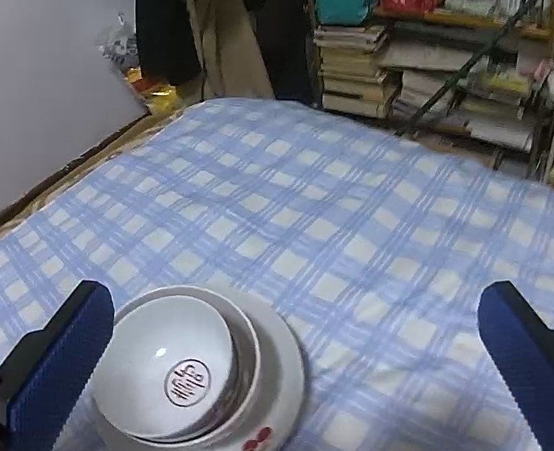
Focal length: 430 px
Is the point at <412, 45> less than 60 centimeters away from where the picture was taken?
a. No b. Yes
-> a. No
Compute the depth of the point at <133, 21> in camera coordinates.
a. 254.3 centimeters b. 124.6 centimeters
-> b. 124.6 centimeters
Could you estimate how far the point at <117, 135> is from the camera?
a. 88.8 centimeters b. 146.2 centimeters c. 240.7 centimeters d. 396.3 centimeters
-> b. 146.2 centimeters
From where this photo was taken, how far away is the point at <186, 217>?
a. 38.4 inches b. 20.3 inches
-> b. 20.3 inches
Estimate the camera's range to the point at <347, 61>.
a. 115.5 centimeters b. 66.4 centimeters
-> a. 115.5 centimeters
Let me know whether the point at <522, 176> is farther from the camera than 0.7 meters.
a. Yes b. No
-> a. Yes
